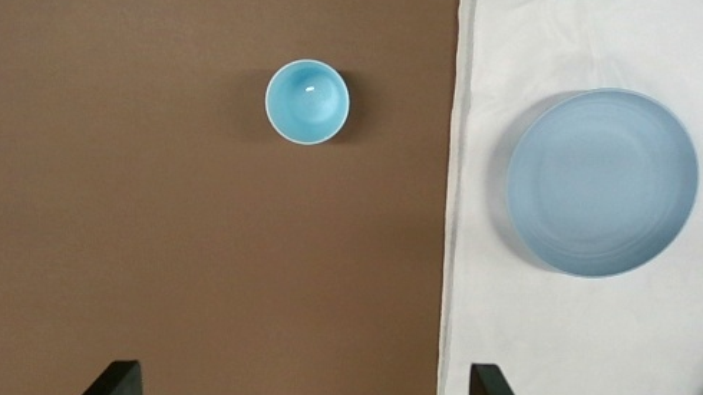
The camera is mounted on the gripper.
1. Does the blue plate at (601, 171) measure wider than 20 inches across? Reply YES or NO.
NO
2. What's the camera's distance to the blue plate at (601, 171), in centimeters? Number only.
57.8
